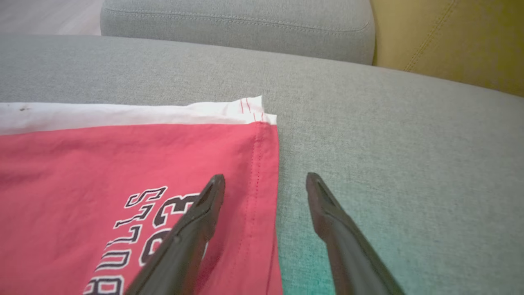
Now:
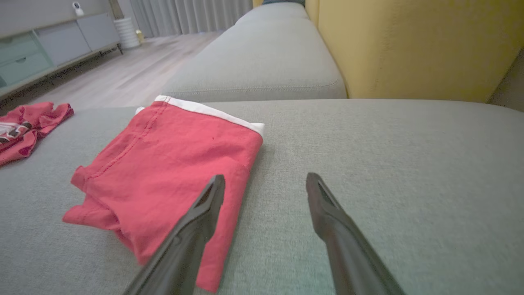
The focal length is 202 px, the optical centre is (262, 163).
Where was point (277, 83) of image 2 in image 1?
[276, 15]
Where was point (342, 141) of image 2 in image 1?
[373, 192]
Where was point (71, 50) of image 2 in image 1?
out of view
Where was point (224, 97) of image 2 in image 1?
[192, 28]
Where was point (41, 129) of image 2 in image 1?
out of view
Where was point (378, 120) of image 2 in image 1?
[437, 139]
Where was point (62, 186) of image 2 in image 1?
out of view
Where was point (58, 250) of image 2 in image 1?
out of view
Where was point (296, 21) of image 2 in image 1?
out of view
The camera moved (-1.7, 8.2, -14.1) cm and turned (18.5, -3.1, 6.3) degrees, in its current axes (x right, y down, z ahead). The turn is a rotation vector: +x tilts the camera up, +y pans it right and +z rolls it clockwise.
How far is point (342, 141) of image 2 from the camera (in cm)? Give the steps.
In image 1: (373, 192)
Lens distortion: small
Without the rotation = (373, 192) rotated by (-18.5, 3.1, -6.3) degrees = (406, 251)
Parallax in y = 251 - 141 = 110 px
Pixels from centre = 251 - 163 = 88 px
Depth = (focal length * move down - pixels from centre * move ahead) / parallax = (202 * 8.2 - 88 * (-14.1)) / 110 = (1656.4 - (-1240.8)) / 110 = 2897.2 / 110 = 26.3 cm
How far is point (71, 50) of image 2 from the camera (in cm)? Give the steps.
In image 1: out of view, so can't triangulate
Depth: about 195.3 cm
